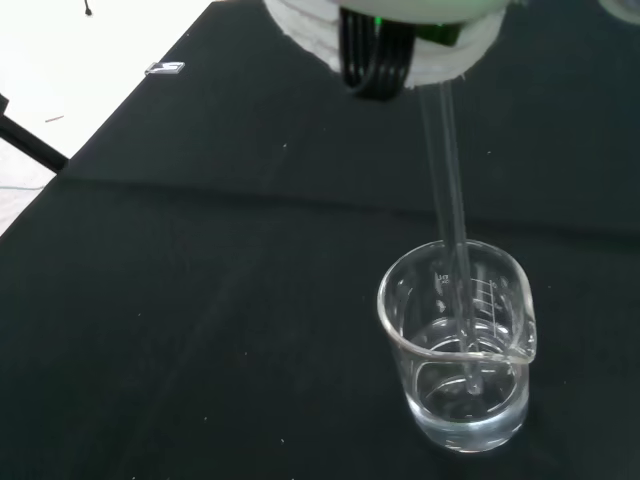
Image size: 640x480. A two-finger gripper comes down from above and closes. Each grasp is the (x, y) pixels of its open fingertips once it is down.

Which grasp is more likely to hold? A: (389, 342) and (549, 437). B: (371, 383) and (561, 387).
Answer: B

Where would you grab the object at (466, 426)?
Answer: [[365, 339], [554, 322]]

